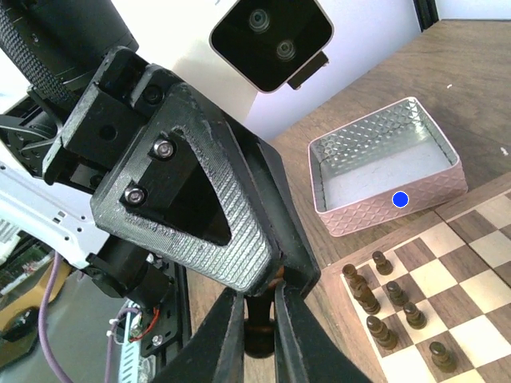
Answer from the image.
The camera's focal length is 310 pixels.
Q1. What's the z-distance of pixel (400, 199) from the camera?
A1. Around 0.364 m

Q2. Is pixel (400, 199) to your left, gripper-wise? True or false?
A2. False

